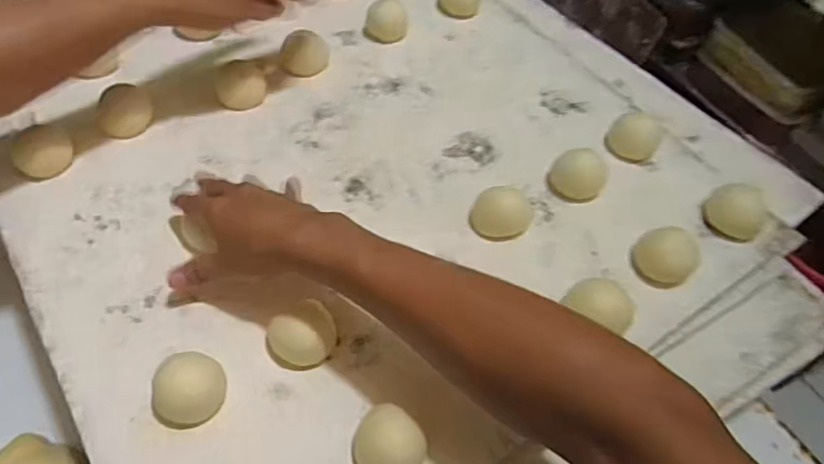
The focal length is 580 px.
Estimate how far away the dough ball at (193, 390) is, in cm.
40.0
